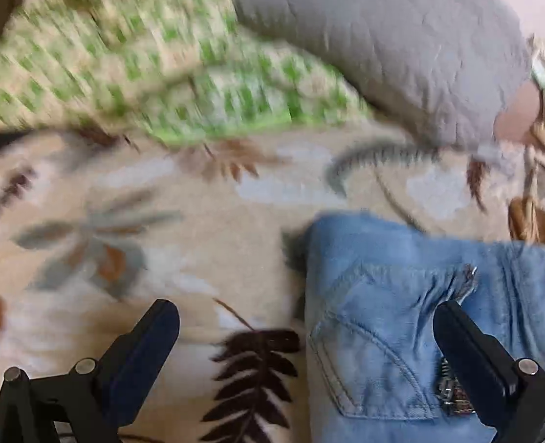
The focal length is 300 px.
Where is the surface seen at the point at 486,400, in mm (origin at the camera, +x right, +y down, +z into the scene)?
(59, 52, 58)

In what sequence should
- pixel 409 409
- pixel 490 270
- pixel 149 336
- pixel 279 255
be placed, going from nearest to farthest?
pixel 149 336, pixel 409 409, pixel 490 270, pixel 279 255

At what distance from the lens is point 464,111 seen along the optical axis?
34.8 cm

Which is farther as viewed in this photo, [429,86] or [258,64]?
[258,64]

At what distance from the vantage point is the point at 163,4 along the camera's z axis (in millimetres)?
320

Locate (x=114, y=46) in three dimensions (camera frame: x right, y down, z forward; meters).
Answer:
(-0.220, -0.230, 0.312)

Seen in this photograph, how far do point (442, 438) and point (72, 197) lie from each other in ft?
1.21

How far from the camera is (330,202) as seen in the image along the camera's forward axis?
308 millimetres

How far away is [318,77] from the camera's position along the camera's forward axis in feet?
1.29

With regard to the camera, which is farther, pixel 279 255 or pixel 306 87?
pixel 306 87

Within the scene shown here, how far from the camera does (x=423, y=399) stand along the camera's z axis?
12.9 centimetres

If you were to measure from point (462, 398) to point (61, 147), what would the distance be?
473 millimetres

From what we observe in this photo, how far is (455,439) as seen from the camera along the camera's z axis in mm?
108

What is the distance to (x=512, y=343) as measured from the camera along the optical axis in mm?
152

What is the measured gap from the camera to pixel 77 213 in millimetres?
257

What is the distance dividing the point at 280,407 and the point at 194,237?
155 millimetres

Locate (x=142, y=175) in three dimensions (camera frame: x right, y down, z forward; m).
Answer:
(-0.140, -0.048, 0.299)

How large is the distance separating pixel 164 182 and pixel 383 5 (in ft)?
1.26

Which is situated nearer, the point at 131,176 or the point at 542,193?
the point at 131,176

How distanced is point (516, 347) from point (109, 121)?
1.602ft

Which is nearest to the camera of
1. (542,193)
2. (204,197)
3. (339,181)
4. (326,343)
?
(326,343)

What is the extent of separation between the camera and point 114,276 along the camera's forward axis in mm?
220

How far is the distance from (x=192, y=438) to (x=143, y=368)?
11.5 cm
